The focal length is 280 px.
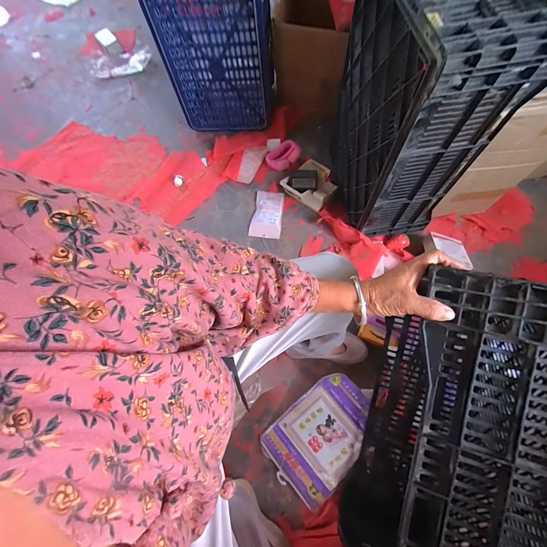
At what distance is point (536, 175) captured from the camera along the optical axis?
1011mm

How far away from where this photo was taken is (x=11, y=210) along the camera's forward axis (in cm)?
12.1

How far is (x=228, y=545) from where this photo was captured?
366mm

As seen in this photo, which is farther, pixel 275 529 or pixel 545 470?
pixel 275 529

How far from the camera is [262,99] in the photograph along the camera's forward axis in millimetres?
1156

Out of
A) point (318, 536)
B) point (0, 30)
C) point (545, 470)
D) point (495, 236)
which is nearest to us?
point (545, 470)

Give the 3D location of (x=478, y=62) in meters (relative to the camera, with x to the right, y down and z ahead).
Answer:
(0.321, -0.332, 0.439)

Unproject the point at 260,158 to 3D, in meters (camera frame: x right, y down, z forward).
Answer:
(-0.055, -0.468, 1.141)

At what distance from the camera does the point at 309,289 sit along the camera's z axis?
13.20 inches

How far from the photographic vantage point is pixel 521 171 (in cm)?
80.2

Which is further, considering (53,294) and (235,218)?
(235,218)

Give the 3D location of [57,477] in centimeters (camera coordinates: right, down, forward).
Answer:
(-9.8, 9.2, 12.7)

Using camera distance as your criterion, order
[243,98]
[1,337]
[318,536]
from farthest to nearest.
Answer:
[243,98] → [318,536] → [1,337]

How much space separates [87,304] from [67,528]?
0.327 ft

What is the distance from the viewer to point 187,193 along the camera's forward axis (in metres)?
1.08

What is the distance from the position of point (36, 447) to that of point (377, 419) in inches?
28.24

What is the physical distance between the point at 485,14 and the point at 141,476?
0.76m

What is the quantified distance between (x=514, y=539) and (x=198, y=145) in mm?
1356

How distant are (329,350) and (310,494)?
35.0 cm

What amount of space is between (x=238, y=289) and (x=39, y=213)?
0.20 metres

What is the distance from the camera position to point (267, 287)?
325 millimetres

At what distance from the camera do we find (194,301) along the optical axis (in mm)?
259

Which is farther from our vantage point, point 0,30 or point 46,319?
point 0,30
